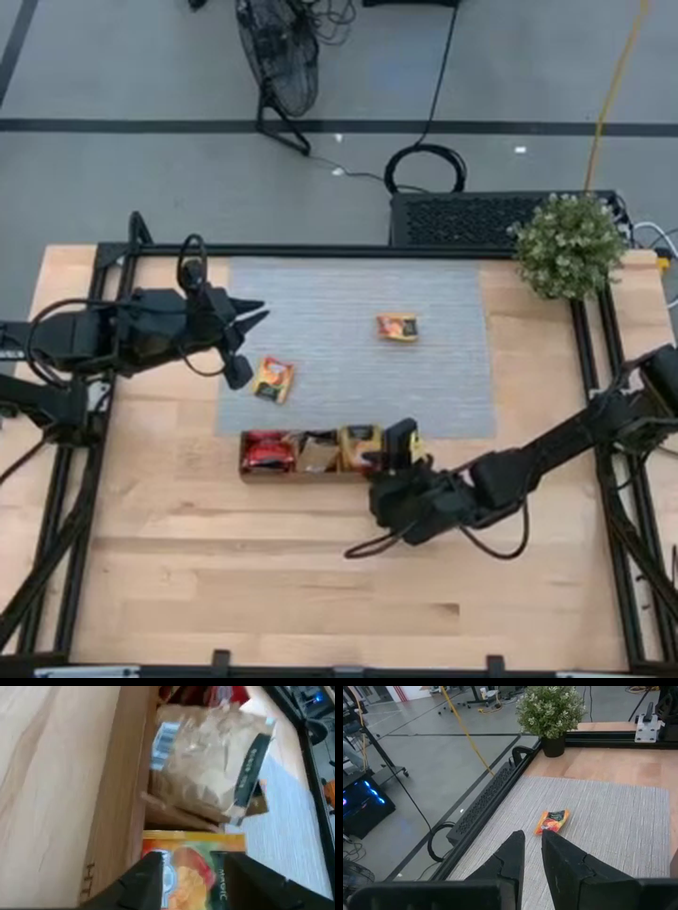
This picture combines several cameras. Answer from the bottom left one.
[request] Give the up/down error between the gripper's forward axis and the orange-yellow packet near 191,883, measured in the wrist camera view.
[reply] 2.3 centimetres down.
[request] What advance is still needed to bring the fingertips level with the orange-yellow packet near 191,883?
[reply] 1.3 centimetres.
